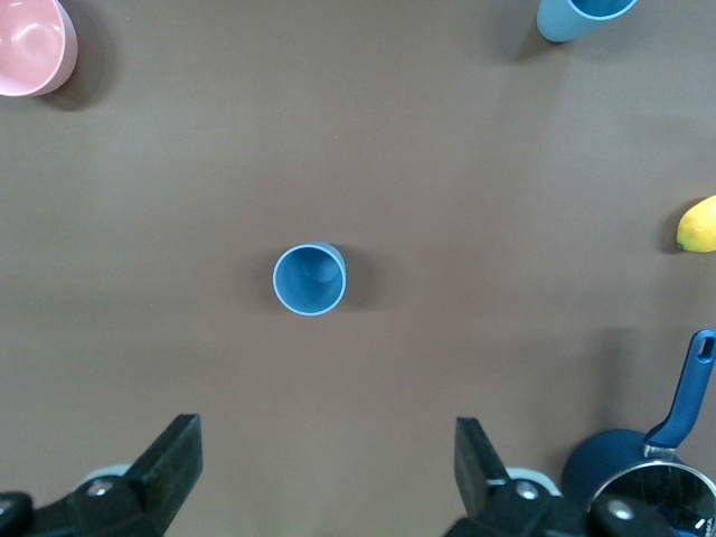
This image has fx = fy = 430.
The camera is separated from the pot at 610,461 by 54.4 centimeters.
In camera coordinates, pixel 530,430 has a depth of 60.5 centimeters.
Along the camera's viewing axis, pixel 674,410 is 50.1 centimeters out.
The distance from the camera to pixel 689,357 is 47.7 centimeters.
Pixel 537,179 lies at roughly 54.2 centimeters from the camera.
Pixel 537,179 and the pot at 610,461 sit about 36.9 centimeters from each other.
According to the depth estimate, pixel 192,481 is 14.4 centimeters from the camera.
